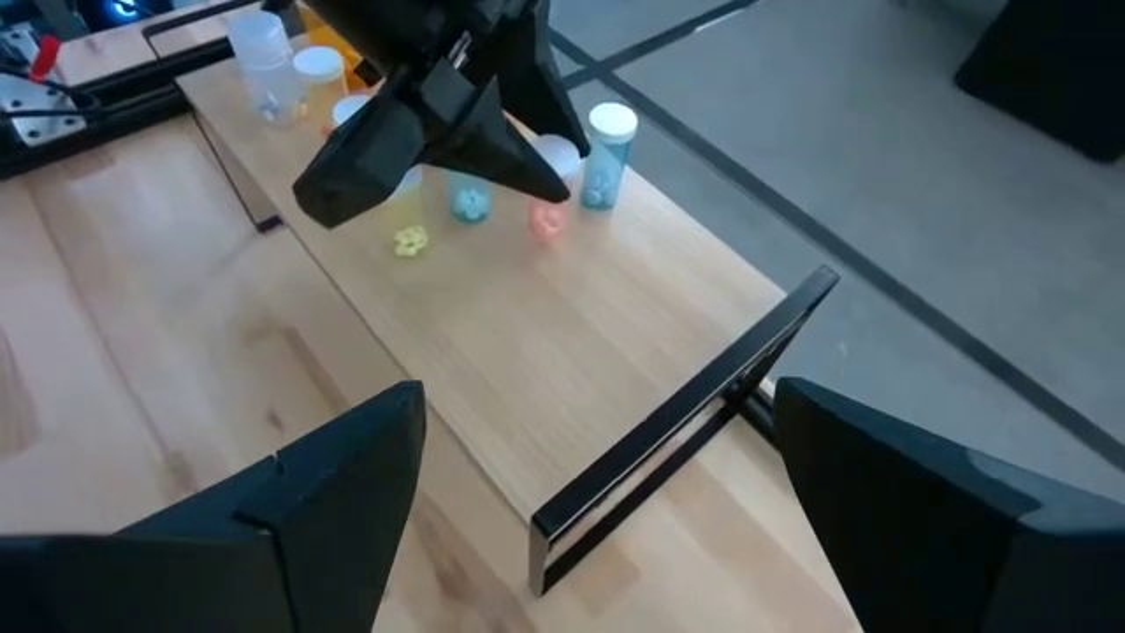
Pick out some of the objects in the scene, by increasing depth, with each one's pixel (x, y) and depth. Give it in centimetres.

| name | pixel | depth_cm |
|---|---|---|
| black metal bracket | [591, 507] | 23.5 |
| white bottle cap | [558, 152] | 28.0 |
| white bottle cap | [343, 109] | 29.5 |
| wooden board | [538, 359] | 29.5 |
| white bottle cap | [257, 39] | 33.0 |
| clear plastic bottle | [259, 41] | 33.0 |
| black metal bracket | [134, 99] | 57.3 |
| wooden board | [87, 58] | 61.3 |
| wooden board | [208, 30] | 65.4 |

